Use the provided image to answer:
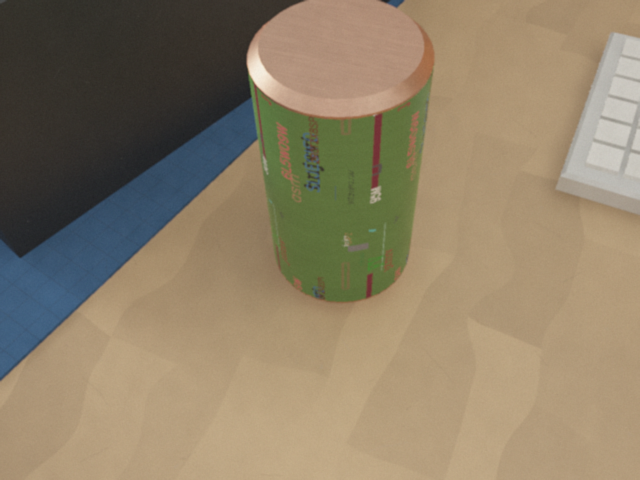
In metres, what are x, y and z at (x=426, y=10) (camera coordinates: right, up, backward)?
(0.072, 0.154, -0.449)

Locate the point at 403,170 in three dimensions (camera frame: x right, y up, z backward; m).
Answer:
(0.031, 0.026, -0.250)

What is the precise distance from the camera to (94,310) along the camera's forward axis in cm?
31.3

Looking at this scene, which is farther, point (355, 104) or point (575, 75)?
point (575, 75)

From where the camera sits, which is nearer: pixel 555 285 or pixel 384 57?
pixel 384 57

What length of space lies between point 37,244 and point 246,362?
4.98 inches

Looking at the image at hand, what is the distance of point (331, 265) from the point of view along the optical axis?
0.284m

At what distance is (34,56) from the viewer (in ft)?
0.907

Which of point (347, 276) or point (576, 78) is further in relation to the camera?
point (576, 78)

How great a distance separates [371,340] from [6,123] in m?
0.183

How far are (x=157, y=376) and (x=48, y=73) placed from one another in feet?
0.454

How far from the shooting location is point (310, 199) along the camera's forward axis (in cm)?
25.2

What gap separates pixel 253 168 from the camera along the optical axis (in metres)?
0.366

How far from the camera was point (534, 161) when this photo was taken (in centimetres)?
36.3

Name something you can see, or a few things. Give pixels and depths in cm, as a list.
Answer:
- can (341, 141): 22.5 cm

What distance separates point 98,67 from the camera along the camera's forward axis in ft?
0.995

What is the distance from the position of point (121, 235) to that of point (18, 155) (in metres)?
0.063

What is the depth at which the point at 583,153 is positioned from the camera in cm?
34.6
